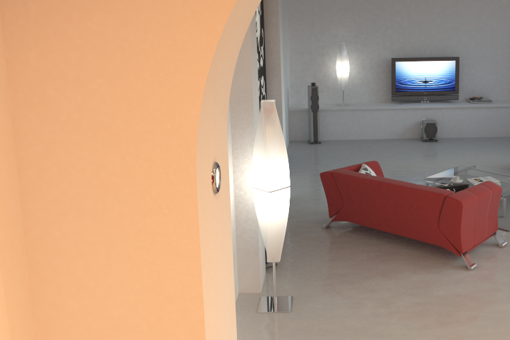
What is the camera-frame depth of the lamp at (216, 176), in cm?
192.0
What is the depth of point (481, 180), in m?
7.572
